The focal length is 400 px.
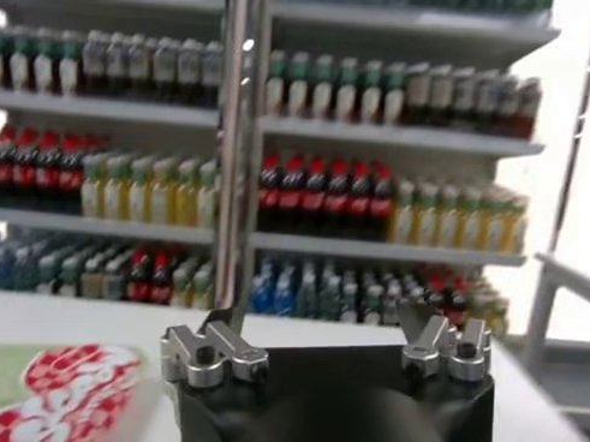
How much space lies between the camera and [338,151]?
149.1 cm

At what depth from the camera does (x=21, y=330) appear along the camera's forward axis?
467mm

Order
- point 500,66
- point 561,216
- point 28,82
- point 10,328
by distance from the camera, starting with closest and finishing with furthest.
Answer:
point 10,328 → point 561,216 → point 28,82 → point 500,66

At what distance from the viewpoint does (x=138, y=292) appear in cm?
129.1

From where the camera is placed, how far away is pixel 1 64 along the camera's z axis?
1.216 metres

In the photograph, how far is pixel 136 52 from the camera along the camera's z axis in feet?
3.911

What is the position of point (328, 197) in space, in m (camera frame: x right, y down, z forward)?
(0.105, -0.072, 1.227)

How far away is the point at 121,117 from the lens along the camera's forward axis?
1.202 meters

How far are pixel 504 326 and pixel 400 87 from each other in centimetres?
83.1

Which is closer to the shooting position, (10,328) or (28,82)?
(10,328)

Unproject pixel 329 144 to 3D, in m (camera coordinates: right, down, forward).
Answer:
(0.131, -0.283, 1.479)

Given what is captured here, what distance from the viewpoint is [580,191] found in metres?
1.708

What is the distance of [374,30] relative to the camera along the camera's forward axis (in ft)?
4.027

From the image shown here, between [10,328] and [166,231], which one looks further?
[166,231]

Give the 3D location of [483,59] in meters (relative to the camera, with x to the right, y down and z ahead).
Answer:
(0.683, -0.585, 1.409)

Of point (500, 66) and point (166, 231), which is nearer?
point (166, 231)

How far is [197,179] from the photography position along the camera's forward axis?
4.130 feet

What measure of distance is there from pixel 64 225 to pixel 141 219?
228mm

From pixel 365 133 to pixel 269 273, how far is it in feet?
1.830

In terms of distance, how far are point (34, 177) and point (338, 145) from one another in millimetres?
994

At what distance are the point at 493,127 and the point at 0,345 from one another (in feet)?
4.187

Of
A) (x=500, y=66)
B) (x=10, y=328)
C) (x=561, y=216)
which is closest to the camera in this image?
(x=10, y=328)

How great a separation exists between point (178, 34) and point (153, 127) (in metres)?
0.342
